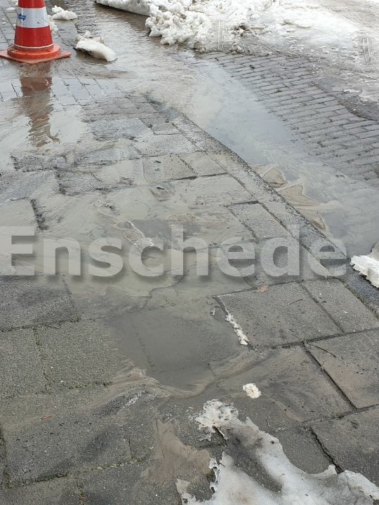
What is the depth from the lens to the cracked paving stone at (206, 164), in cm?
475.0
